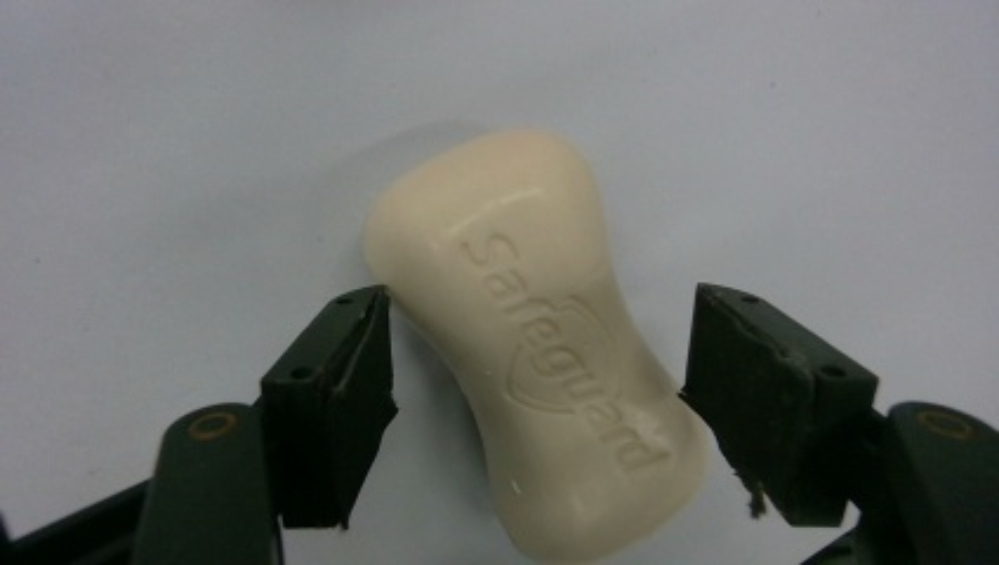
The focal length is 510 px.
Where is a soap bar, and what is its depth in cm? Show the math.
Position in the image: (486, 253)
Opposite edges: (448, 154), (639, 538)
Size in pixels = √((639 - 448)² + (538 - 154)²) = 429 px
True size ≈ 8.7 cm
Distance from the camera = focal length × true size / size in pixels = 510 × 8.7 / 429 = 10.3 cm
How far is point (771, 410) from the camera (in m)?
0.073
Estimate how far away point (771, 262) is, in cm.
14.7
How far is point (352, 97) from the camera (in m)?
0.122
